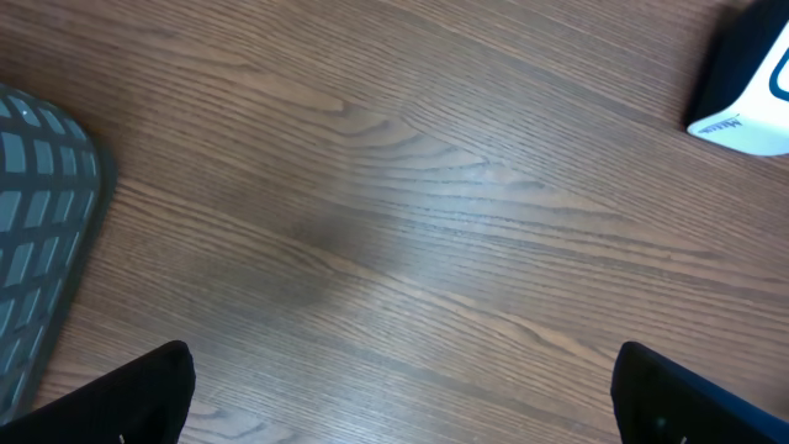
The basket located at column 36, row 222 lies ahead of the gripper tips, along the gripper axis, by 138 millimeters.
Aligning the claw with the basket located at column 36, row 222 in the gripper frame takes 211 millimeters to the left and 30 millimeters down.
